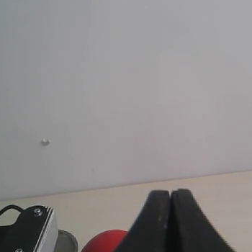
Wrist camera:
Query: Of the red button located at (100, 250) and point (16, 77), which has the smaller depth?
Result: red button located at (100, 250)
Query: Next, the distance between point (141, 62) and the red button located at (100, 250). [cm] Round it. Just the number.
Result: 35
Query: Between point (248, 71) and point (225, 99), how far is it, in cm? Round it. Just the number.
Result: 7
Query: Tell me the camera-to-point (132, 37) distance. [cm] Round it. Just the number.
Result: 65
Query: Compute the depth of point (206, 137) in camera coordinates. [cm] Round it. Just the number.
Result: 67
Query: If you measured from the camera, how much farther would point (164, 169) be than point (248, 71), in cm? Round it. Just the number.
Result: 12
